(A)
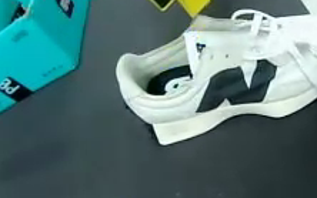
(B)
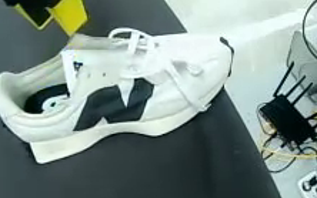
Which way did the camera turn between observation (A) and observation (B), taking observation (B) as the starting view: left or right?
left
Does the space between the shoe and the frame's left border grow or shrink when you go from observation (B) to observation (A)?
grow
